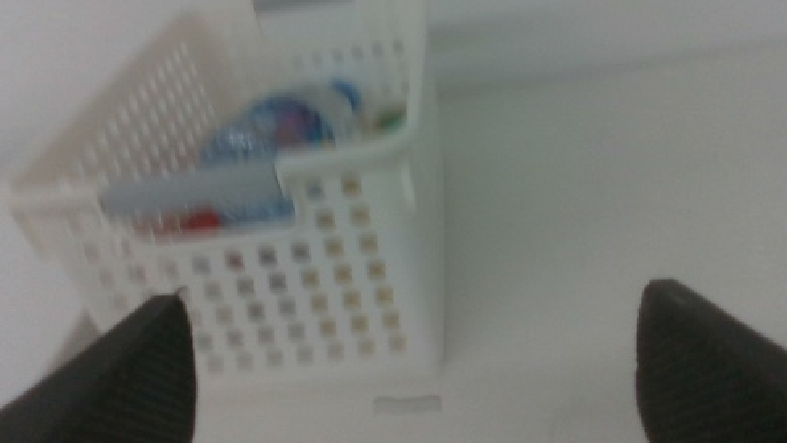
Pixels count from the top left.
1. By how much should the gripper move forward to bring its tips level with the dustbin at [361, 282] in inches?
7.0
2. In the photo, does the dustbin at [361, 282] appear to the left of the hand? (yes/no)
yes
